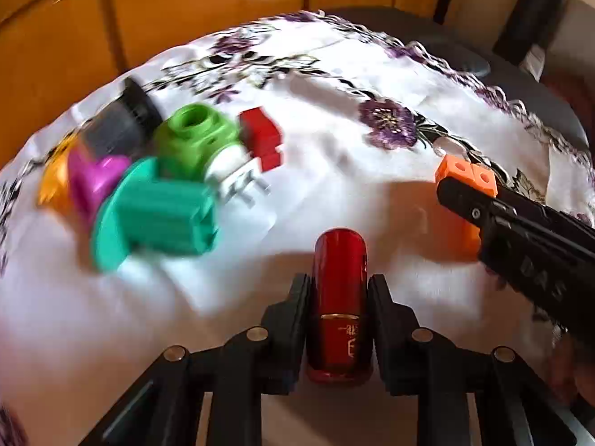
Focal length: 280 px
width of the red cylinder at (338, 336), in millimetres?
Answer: about 21 millimetres
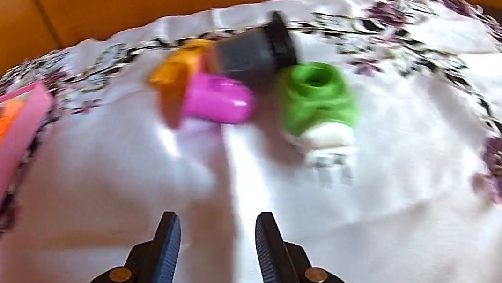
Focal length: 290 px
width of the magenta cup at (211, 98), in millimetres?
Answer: about 30 millimetres
